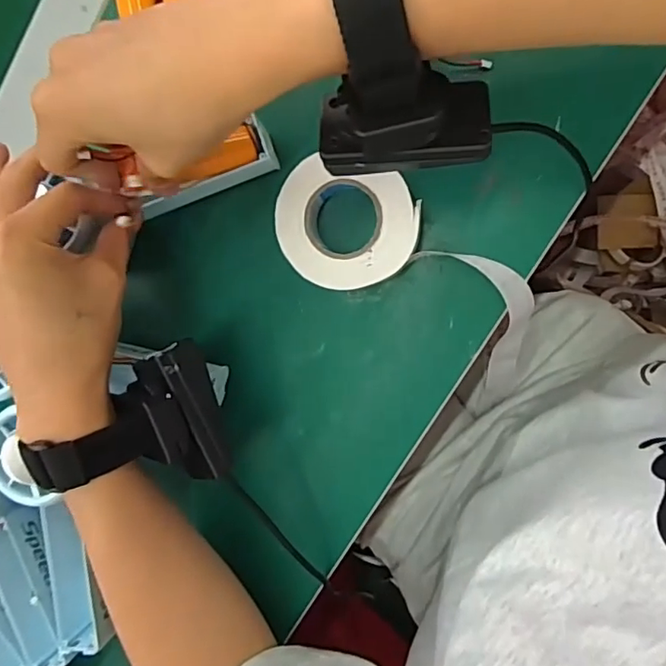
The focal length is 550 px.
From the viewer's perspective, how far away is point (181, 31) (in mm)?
208

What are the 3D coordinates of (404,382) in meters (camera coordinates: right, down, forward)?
(0.043, 0.030, 0.325)

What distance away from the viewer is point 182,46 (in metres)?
0.208

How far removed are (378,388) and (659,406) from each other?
0.512 feet

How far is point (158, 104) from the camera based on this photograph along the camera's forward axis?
0.210 metres

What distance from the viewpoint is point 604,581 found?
21.5 centimetres

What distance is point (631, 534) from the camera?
0.645ft

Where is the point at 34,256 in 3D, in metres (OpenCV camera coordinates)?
(-0.126, -0.033, 0.242)

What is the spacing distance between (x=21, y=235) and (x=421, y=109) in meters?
0.172

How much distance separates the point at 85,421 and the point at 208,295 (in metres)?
0.113

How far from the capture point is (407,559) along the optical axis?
485mm

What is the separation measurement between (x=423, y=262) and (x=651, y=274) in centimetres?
60.4

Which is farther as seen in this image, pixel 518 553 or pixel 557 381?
pixel 557 381

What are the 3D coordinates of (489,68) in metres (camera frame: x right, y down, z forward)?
(0.085, -0.143, 0.291)

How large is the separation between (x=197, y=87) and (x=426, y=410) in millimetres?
207

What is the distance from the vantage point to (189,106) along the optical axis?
210mm

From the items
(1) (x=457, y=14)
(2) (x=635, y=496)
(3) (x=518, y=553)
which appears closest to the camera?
(1) (x=457, y=14)

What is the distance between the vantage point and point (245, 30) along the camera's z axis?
198 mm

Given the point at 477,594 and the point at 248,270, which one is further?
the point at 248,270

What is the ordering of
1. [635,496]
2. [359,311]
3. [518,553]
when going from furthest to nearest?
1. [359,311]
2. [518,553]
3. [635,496]

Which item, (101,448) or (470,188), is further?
(470,188)

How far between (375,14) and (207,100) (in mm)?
71

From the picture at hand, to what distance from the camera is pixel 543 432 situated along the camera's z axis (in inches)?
14.21
